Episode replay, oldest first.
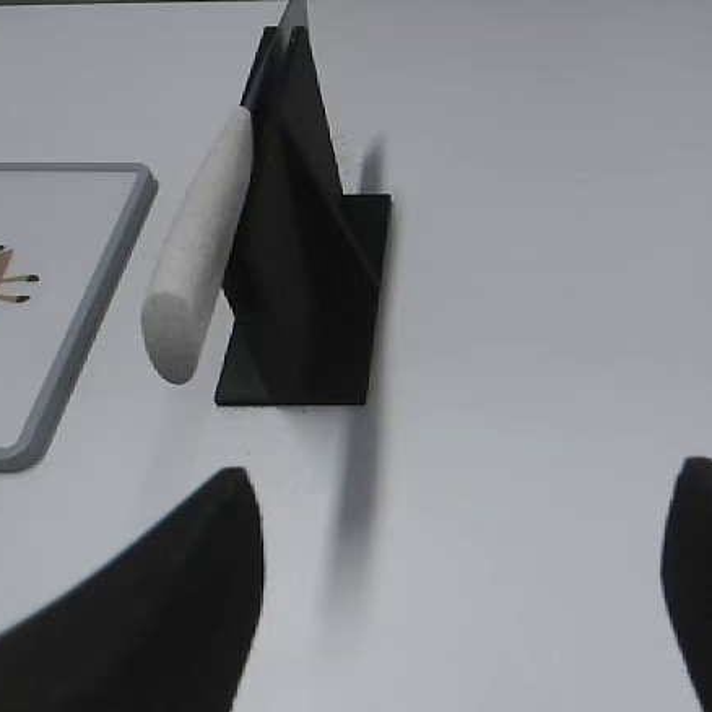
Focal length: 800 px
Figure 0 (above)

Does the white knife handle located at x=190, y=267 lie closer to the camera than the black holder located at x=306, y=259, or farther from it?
closer

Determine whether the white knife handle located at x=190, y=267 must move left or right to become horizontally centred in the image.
right

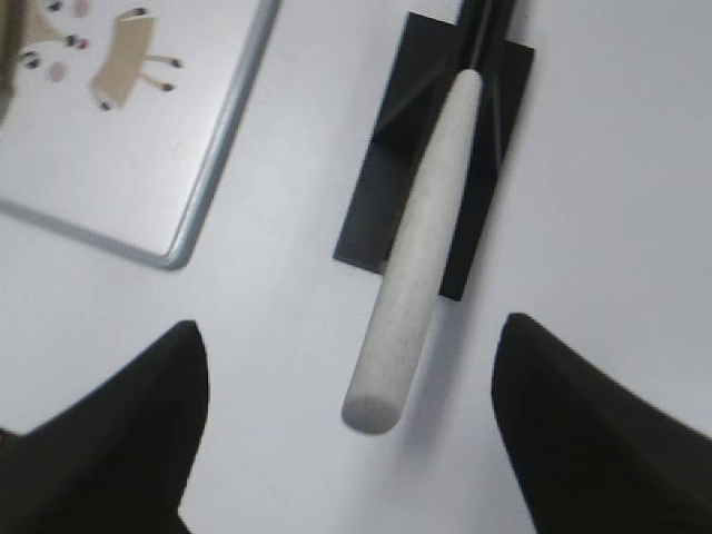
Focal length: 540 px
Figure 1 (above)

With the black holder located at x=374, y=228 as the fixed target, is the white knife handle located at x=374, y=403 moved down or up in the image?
up

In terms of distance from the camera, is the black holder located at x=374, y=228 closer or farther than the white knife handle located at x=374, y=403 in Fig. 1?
farther

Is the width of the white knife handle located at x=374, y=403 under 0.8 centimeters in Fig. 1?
Nope

